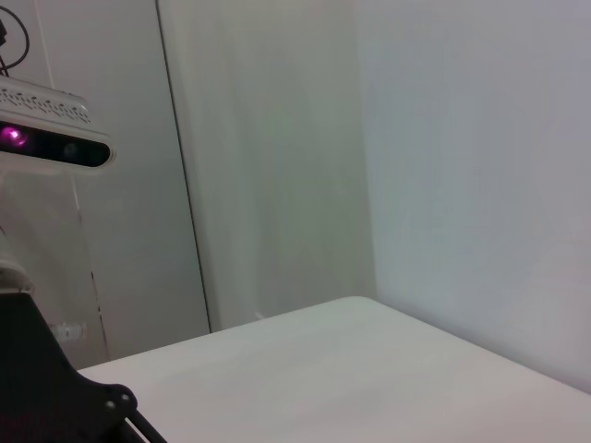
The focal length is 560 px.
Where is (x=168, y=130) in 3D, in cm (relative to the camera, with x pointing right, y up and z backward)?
(-46.3, 32.3, -194.9)

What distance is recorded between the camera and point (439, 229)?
655 millimetres

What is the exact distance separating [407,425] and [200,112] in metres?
1.34

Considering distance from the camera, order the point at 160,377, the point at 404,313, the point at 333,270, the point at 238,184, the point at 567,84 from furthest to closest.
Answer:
1. the point at 238,184
2. the point at 333,270
3. the point at 404,313
4. the point at 160,377
5. the point at 567,84

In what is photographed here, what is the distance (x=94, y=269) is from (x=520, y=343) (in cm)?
179.9

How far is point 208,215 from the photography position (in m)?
1.83

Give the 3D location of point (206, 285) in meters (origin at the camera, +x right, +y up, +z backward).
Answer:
(-0.352, -0.230, -2.063)

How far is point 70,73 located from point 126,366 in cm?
147.8

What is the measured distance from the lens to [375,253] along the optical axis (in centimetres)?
79.8

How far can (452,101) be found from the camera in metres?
0.60

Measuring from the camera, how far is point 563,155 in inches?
19.17

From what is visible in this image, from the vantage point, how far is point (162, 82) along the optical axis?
1897 millimetres

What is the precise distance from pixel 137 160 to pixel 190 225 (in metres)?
0.30

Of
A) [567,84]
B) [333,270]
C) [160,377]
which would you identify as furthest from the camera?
[333,270]

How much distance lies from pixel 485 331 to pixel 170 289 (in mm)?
1675

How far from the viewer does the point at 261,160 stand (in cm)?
131.3

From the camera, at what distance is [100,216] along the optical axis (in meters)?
2.03

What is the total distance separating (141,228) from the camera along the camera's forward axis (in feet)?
6.74

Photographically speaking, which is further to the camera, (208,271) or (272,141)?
(208,271)

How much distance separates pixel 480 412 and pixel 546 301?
0.12 m

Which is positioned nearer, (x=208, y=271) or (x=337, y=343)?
(x=337, y=343)

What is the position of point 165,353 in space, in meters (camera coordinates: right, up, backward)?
(-0.165, -0.158, -0.680)

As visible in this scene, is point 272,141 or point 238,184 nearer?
point 272,141
